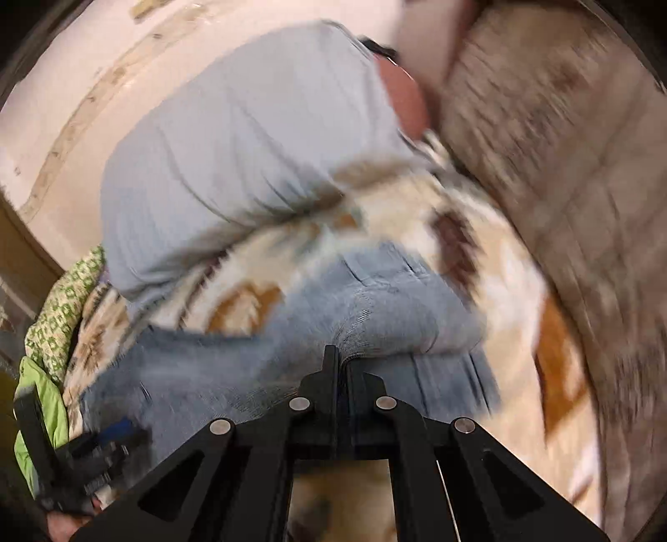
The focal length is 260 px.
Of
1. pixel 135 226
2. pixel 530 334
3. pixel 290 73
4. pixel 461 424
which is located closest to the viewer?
pixel 461 424

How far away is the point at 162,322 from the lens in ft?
1.233

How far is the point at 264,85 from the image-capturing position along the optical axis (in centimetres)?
29.5

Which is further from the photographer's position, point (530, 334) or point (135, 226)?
point (135, 226)

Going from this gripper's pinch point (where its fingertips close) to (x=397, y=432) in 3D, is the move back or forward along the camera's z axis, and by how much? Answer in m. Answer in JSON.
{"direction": "back", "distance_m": 0.066}

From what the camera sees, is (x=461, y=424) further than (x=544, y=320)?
No

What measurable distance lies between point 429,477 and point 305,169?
339 mm

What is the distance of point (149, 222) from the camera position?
1.145ft

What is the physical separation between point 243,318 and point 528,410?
0.330m

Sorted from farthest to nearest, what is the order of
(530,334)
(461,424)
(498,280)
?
1. (498,280)
2. (530,334)
3. (461,424)

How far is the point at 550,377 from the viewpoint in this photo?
15.4 centimetres

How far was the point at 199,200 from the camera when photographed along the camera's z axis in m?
0.335

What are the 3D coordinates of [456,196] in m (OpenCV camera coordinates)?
(0.157, -0.118, 0.300)

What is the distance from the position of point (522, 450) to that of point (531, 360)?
0.080m

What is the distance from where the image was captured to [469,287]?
23.6 centimetres

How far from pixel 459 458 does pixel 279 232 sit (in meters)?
0.386

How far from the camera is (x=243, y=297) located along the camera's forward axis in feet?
1.106

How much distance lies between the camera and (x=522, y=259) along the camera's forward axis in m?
0.225

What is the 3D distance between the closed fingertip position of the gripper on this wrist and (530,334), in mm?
184

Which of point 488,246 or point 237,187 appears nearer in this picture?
point 488,246

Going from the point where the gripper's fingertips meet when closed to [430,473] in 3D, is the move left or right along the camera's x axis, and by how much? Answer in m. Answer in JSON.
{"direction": "right", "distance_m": 0.022}

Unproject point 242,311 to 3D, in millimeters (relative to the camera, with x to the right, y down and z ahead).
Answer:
(-125, 35, 323)

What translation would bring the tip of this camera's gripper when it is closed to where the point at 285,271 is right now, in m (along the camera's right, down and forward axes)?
(-0.070, -0.056, 0.210)

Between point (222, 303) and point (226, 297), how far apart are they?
11mm

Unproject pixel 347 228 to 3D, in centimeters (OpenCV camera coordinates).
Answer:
(1.3, -7.7, 34.4)

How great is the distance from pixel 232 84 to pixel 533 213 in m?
0.463

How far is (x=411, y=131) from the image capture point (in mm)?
400
